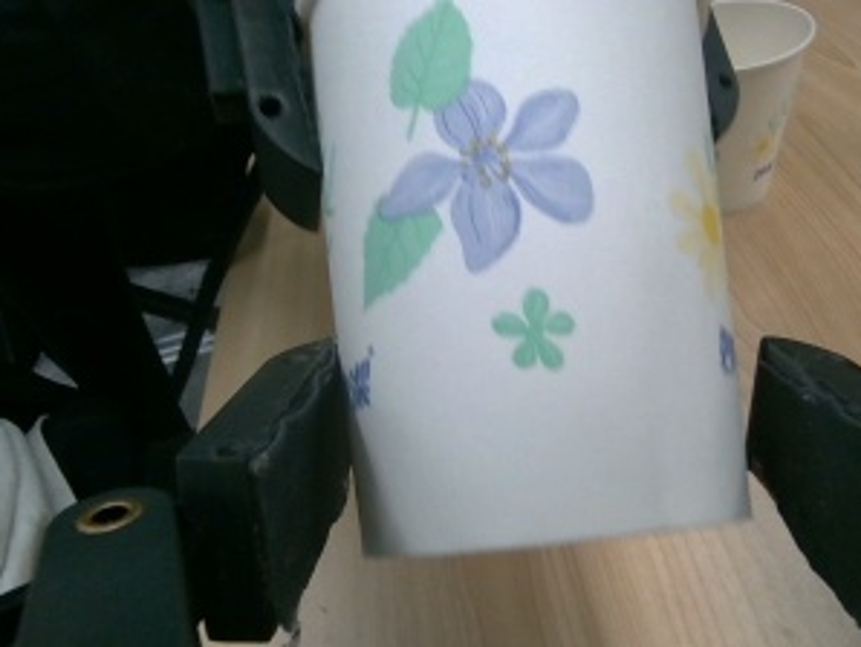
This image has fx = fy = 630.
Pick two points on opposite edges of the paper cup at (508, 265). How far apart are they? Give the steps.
True span ≈ 5.9 cm
Edges: (334, 284), (722, 243)
Span in pixels = √((722 − 334)² + (284 − 243)²) = 390 px
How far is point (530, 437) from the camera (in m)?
0.083
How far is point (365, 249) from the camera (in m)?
0.093
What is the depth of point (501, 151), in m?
0.086
